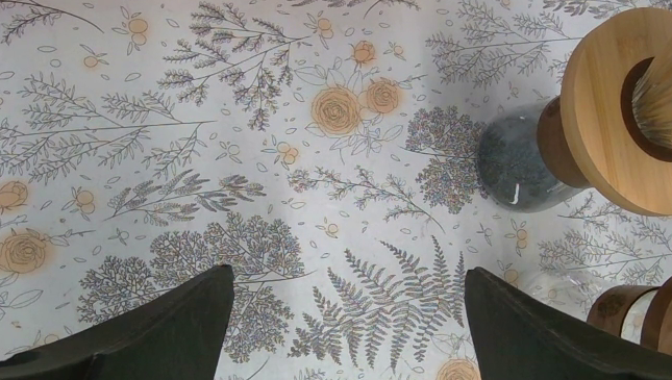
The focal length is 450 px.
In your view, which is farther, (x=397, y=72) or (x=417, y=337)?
(x=397, y=72)

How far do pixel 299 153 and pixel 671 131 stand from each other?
23.5 centimetres

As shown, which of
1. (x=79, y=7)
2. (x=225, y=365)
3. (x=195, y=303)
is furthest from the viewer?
(x=79, y=7)

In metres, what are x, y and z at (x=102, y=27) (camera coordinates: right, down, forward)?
(-0.168, -0.117, 0.336)

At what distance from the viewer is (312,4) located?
0.369 metres

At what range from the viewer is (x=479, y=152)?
0.373m

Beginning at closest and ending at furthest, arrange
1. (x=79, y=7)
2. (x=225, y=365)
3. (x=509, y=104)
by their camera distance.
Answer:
(x=225, y=365) < (x=79, y=7) < (x=509, y=104)

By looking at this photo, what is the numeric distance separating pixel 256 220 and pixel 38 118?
0.164 m

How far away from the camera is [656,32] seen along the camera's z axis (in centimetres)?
25.0

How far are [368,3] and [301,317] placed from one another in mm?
258

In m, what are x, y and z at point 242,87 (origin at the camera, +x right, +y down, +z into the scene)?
(-0.070, -0.077, 0.348)

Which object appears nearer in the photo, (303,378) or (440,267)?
(303,378)

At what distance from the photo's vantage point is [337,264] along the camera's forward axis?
0.340 m

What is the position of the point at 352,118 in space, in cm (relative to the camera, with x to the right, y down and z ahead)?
(1.4, -5.7, 36.0)

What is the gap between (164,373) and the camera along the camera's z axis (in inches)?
3.75

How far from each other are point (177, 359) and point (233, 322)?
8.98 inches

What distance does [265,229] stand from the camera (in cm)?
33.5

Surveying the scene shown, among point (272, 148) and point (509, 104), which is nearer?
point (272, 148)

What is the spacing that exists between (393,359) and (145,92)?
0.271m

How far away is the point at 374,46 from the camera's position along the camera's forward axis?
37.4 cm

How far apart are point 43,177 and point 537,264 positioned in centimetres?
38.2

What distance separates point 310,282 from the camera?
0.334 m

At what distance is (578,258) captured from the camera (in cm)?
37.9
